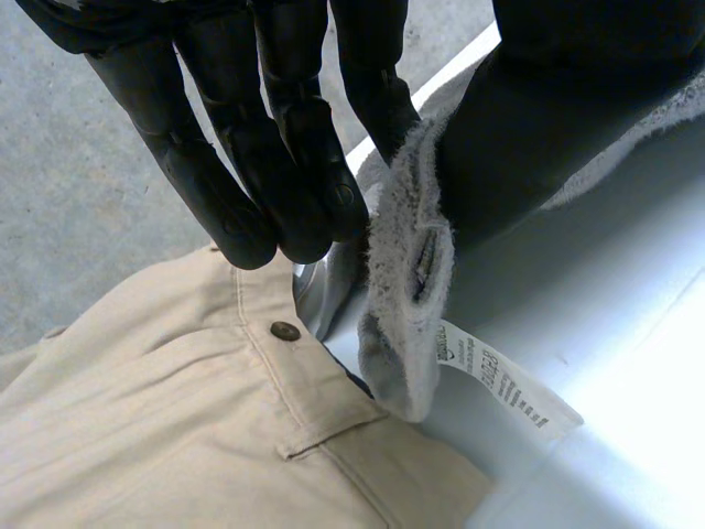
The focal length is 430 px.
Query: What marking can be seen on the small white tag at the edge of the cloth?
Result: The tag has dark printed text on it.
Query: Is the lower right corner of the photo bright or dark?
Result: Bright
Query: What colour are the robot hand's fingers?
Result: The robot hand's fingers are black.
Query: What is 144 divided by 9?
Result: It is 16
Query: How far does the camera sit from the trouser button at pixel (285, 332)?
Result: 10.2 inches.
